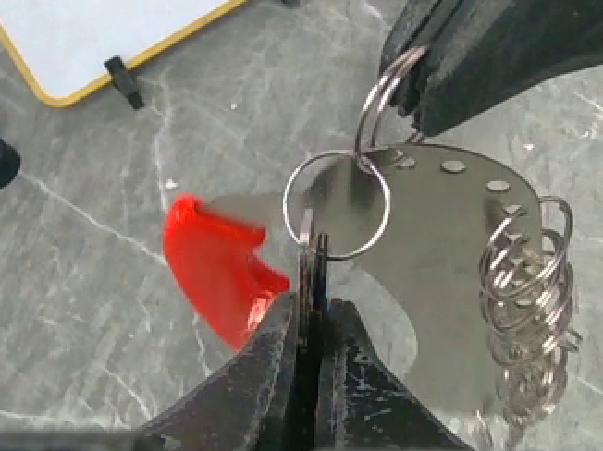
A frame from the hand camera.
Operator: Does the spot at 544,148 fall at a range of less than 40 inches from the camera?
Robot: Yes
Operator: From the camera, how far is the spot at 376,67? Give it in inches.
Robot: 20.8 inches
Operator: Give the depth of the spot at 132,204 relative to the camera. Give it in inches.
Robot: 20.9 inches
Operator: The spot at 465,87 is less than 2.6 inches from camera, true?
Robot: No
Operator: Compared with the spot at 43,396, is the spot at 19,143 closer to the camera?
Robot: No
